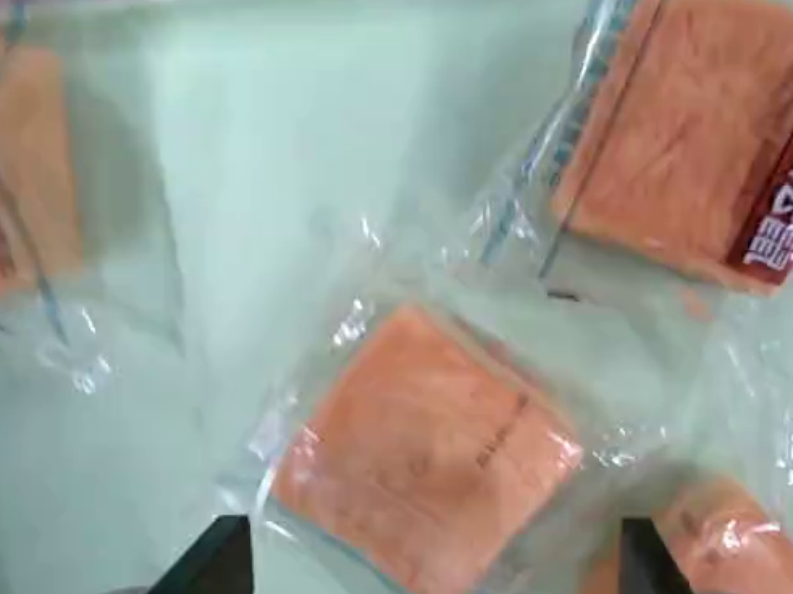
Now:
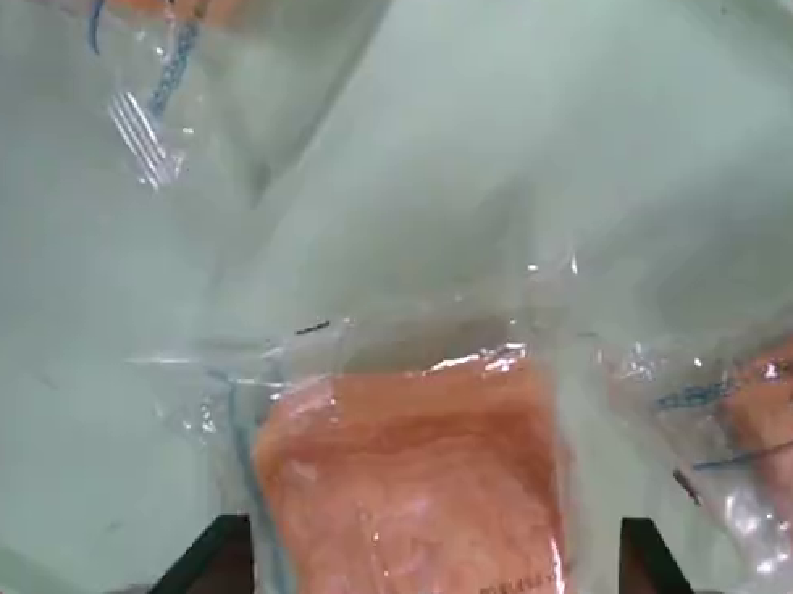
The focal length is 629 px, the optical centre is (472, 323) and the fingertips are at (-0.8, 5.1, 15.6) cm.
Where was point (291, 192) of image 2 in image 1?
[199, 326]
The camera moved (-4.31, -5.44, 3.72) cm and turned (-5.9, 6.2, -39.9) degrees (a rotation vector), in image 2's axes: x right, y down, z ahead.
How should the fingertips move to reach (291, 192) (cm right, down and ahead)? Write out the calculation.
Same point in image 1: (199, 326)
Lens distortion: small
Corrected for the turn = (199, 326) rotated by (5.9, -6.2, 39.9) degrees = (203, 52)
Shift in y = 52 − 192 = -140 px
Pixels from centre = 52 − 323 = -271 px
Depth = (focal length × move down − pixels from centre × move ahead) ÷ shift = (629 × (-5.44) − (-271) × 3.72) ÷ (-140) = (-3421.76 − (-1008.12)) ÷ (-140) = -2413.64 ÷ (-140) = 17.2 cm
Right of the camera = (x − centre x) × depth ÷ focal length = (291 − 472) × 17.2 ÷ 629 = -4.9 cm
Down from the camera = (y − centre y) × depth ÷ focal length = (192 − 323) × 17.2 ÷ 629 = -3.6 cm
Offset = (right, down, depth) − fingertips = (-4.9, -3.6, 17.2) − (-0.8, 5.1, 15.6) = (-4.1, -8.7, 1.6) cm
Between the fingers? no
